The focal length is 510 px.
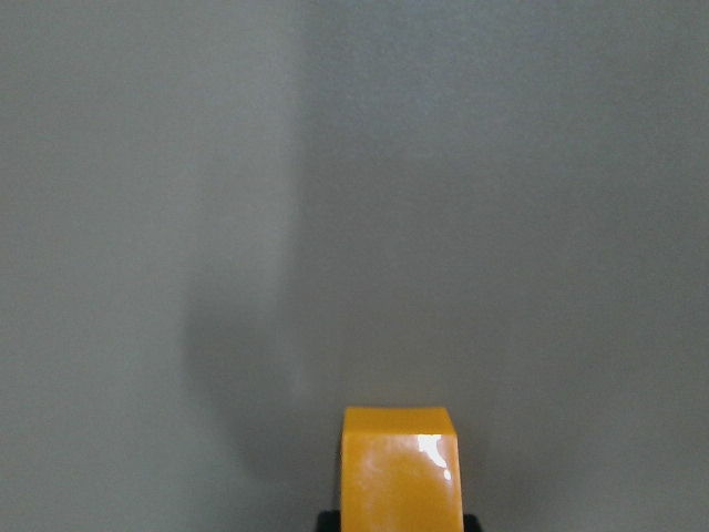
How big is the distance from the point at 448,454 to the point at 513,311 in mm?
48

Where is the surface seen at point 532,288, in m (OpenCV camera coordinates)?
(0.053, 0.007, 0.153)

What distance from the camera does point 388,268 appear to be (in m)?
0.15

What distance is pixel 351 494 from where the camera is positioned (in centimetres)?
12.8

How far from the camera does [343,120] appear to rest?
15.1cm

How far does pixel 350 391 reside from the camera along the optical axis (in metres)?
0.16

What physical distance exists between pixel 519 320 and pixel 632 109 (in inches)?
2.71

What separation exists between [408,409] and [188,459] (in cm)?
7.2

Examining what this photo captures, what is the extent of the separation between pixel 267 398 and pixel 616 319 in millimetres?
109

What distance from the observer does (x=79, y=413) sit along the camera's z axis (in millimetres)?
163

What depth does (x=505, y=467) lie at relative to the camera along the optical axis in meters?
0.16

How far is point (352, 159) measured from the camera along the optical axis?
15.2 cm

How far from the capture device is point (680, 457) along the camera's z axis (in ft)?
0.51

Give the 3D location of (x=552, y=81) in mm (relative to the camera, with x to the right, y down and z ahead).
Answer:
(56, -53, 147)

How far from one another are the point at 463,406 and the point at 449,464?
3.0 cm

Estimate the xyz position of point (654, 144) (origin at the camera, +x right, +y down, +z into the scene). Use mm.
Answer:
(86, -34, 147)

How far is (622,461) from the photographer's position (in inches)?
6.18
